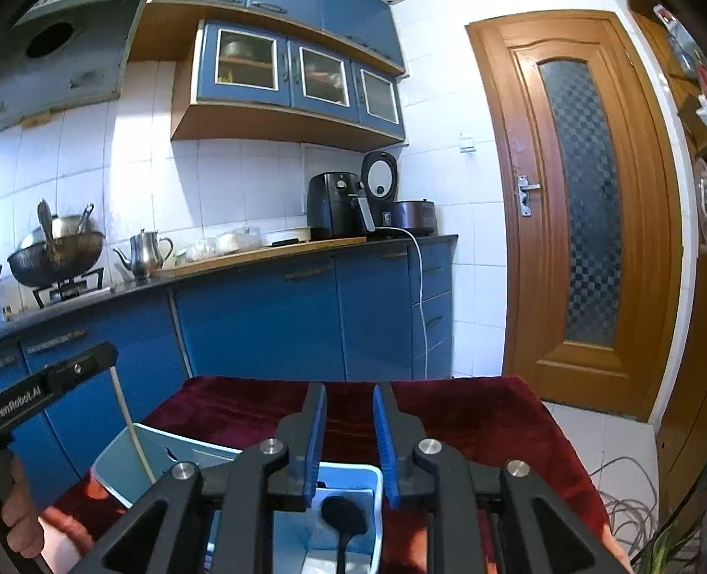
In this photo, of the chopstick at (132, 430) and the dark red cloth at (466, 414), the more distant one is the dark red cloth.
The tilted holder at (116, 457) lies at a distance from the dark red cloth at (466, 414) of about 369 mm.
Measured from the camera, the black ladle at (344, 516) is 128 mm away.
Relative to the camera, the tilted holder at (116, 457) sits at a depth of 136 mm.
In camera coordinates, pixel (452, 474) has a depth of 59 mm.
